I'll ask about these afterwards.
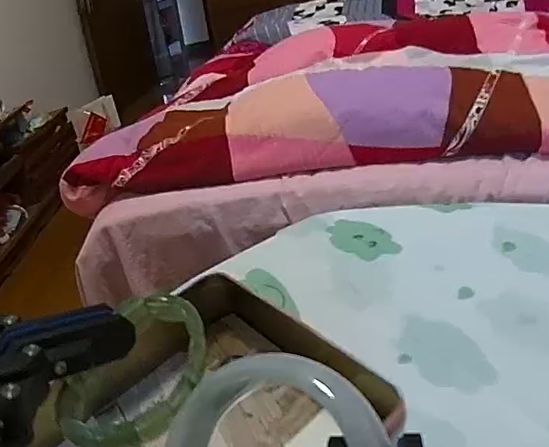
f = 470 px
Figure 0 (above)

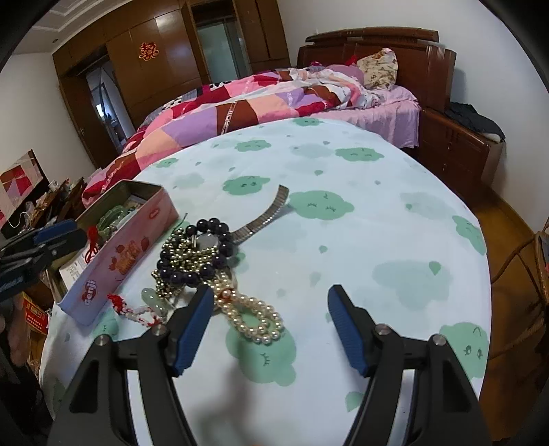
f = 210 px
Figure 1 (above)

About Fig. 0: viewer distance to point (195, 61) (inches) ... 164.0
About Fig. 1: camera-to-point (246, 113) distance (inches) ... 32.2
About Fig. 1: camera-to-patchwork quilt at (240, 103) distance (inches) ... 33.4
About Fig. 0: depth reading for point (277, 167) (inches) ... 32.2
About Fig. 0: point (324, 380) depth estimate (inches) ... 4.7
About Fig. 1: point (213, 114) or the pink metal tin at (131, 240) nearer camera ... pink metal tin at (131, 240)
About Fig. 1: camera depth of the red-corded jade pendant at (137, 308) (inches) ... 6.6
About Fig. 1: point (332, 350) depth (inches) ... 4.6
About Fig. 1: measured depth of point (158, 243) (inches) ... 9.1
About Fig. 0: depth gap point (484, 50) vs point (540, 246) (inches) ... 25.4
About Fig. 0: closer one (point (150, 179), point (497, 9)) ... point (150, 179)
